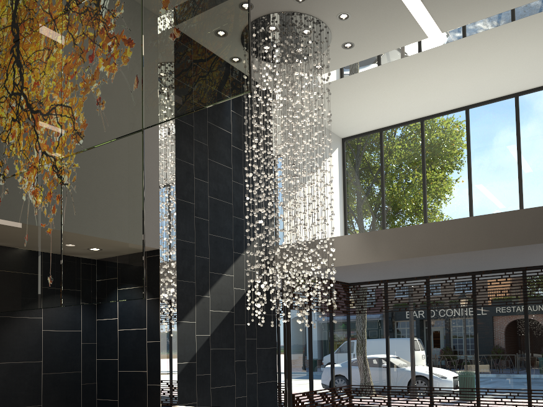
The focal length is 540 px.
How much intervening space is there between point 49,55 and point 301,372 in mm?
7949

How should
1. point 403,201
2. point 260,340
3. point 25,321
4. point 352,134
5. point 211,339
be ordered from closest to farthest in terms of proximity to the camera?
point 25,321 → point 211,339 → point 260,340 → point 403,201 → point 352,134

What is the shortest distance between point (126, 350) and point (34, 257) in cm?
533

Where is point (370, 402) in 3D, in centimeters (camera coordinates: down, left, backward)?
(396, -200, -1019)

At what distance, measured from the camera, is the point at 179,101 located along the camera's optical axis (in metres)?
1.81

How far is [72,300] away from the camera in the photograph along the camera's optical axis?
195 cm

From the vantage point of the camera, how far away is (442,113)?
35.4ft

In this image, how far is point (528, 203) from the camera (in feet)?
31.1

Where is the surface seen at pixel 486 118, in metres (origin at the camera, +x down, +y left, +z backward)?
(-1.53, -3.97, -10.30)

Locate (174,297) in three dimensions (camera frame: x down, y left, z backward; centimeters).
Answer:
(125, 130, -710)

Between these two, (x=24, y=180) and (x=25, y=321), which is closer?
(x=24, y=180)

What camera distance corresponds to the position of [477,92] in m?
10.0

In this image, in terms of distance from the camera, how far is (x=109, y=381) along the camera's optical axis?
716cm

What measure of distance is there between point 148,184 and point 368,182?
18.4ft

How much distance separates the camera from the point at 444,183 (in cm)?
1048

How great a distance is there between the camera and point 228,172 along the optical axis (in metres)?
8.54

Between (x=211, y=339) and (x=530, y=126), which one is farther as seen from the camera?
(x=530, y=126)

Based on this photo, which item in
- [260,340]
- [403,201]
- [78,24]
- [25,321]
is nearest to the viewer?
[78,24]

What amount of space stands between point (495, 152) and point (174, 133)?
5.89 m

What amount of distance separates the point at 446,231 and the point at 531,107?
138 inches

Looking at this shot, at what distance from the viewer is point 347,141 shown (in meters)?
11.9

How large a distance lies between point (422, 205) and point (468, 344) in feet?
9.27

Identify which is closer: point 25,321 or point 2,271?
point 2,271
